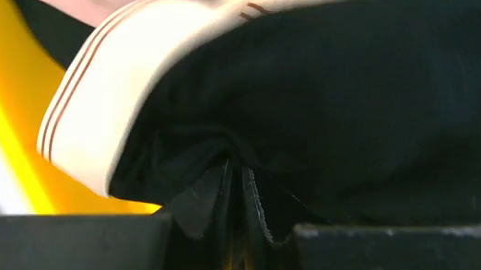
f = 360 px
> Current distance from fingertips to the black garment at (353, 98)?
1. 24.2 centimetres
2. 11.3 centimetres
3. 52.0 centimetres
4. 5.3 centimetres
4
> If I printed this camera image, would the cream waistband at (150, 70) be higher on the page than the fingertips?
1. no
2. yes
2
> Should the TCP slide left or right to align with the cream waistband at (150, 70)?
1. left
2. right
1
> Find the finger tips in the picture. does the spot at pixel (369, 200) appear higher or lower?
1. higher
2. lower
2
